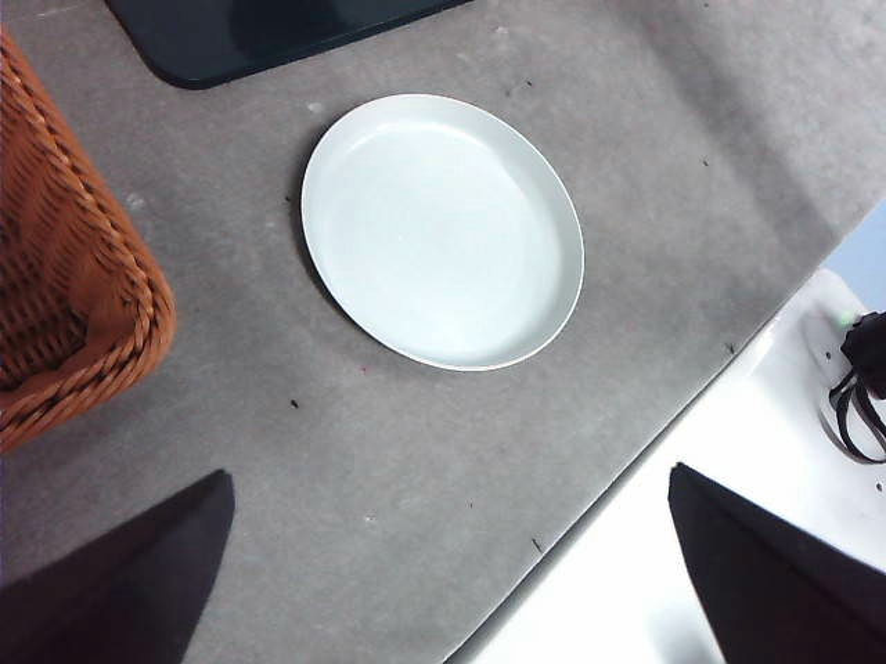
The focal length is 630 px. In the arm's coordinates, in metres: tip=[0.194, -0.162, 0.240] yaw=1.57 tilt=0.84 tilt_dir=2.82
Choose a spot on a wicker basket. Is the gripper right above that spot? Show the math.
Wicker basket: at (87, 311)
Spot straight below the gripper: (310, 567)
Gap right in the picture ≈ -0.115 m
Gap up in the picture ≈ 0.107 m
Picture right, in the arm's axes = (cos(yaw), sin(yaw)) = (cos(1.57), sin(1.57)) = (0.001, 1.000)
Picture up, in the arm's axes = (-sin(yaw), cos(yaw)) = (-1.000, 0.001)
Move = gap right · picture right + gap up · picture up = -0.115 · (0.001, 1.000) + 0.107 · (-1.000, 0.001) = (-0.107, -0.115) m
Goal = tip + move = (0.194, -0.162) + (-0.107, -0.115) = (0.087, -0.277) m
Distance to move = √((-0.107)² + (-0.115)²) = 0.157 m
Lined up (within 0.02 m)? 0.157 ≥ 0.02, so no
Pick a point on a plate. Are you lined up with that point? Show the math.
Plate: at (440, 222)
Spot straight below the gripper: (310, 567)
Gap right in the picture ≈ 0.062 m
Gap up in the picture ≈ 0.208 m
Picture right, in the arm's axes = (cos(yaw), sin(yaw)) = (cos(1.57), sin(1.57)) = (0.001, 1.000)
Picture up, in the arm's axes = (-sin(yaw), cos(yaw)) = (-1.000, 0.001)
Move = gap right · picture right + gap up · picture up = 0.062 · (0.001, 1.000) + 0.208 · (-1.000, 0.001) = (-0.208, 0.062) m
Goal = tip + move = (0.194, -0.162) + (-0.208, 0.062) = (-0.014, -0.100) m
Distance to move = √((-0.208)² + 0.062²) = 0.217 m
Lined up (within 0.02 m)? 0.217 ≥ 0.02, so no
